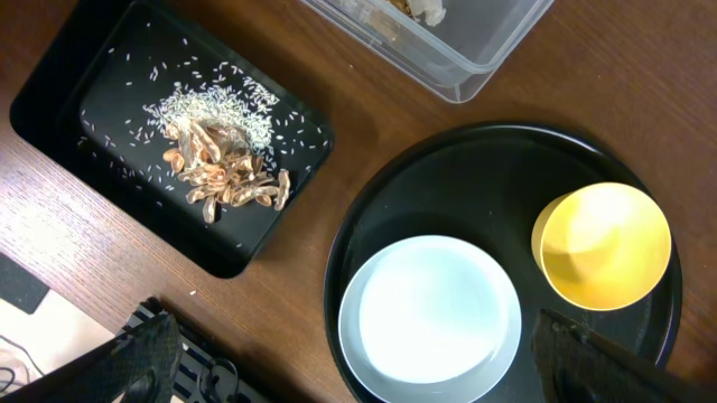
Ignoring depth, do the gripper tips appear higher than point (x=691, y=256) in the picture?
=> no
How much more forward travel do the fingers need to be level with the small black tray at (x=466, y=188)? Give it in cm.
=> about 27.9cm
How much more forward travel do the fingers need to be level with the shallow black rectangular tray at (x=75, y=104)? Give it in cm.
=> about 31.4cm
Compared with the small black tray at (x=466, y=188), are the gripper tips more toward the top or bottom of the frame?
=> bottom
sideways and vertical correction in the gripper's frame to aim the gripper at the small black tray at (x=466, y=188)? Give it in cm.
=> right 11.1cm, down 8.3cm
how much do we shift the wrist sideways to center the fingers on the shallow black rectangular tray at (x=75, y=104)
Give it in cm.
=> left 30.0cm
